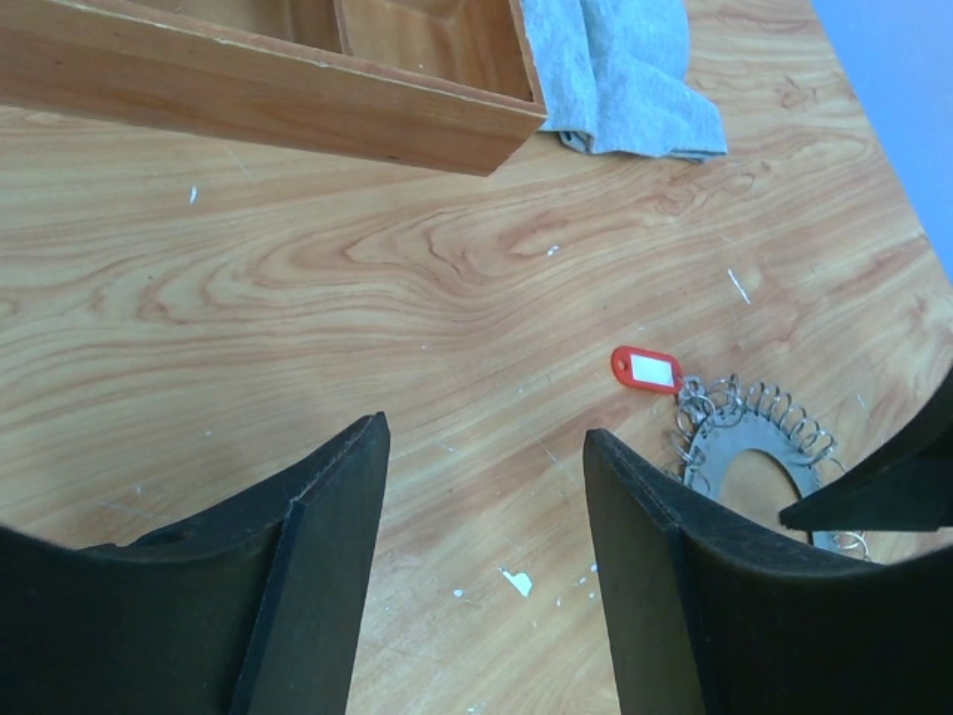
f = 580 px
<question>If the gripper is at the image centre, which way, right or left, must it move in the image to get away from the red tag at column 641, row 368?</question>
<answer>left</answer>
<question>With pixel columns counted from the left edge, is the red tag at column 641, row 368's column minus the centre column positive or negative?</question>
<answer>positive</answer>
